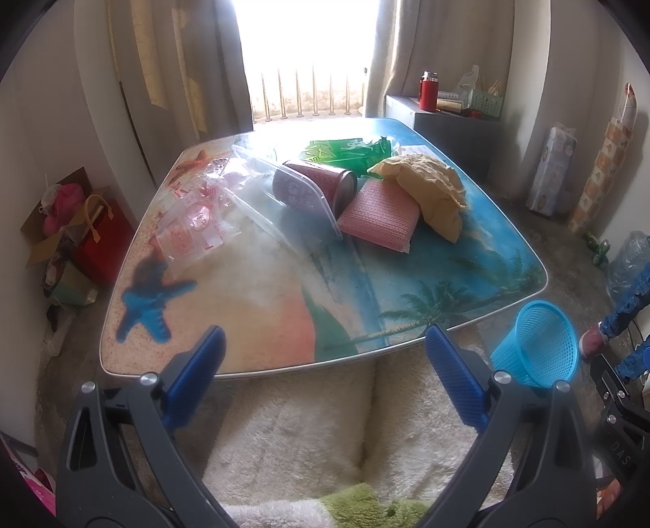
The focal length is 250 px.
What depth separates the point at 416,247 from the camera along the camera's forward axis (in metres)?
0.280

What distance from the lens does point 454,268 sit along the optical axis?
25.7 centimetres

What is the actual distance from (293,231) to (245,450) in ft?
0.807

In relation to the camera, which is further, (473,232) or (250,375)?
(473,232)

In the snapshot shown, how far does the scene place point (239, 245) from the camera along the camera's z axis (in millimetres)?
292

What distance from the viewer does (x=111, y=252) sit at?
845 mm

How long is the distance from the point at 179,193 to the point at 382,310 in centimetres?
39.5

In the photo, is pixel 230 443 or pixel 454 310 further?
pixel 454 310

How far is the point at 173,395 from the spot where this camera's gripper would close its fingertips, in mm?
86

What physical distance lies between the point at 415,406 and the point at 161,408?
0.667ft

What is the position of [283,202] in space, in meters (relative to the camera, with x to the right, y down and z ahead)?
(-0.054, -0.072, 0.307)

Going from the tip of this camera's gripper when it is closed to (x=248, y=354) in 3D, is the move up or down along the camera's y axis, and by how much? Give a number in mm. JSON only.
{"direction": "down", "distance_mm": 51}

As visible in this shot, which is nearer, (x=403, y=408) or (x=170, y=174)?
(x=403, y=408)

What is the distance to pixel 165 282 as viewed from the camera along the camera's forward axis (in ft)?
0.843

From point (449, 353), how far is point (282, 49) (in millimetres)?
2279

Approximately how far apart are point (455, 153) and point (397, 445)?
124.2 cm

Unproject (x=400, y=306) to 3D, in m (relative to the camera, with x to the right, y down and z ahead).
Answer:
(0.071, 0.046, 0.231)

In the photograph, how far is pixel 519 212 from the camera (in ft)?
3.455

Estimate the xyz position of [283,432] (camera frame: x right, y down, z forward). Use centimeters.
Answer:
(-3.6, 14.6, 17.1)

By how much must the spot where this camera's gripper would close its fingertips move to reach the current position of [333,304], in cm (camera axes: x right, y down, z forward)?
(0.7, 0.9, 10.6)

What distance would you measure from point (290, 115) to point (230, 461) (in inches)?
94.27

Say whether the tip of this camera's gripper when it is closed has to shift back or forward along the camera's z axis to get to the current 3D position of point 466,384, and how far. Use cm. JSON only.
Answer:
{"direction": "back", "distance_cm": 6.2}

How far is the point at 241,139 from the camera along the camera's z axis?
528mm

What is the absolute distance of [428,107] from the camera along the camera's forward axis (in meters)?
0.886

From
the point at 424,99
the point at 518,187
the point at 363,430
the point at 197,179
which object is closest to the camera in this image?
the point at 363,430

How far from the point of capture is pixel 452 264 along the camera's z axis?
262 millimetres

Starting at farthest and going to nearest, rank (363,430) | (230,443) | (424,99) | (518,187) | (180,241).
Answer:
(518,187) → (424,99) → (180,241) → (363,430) → (230,443)
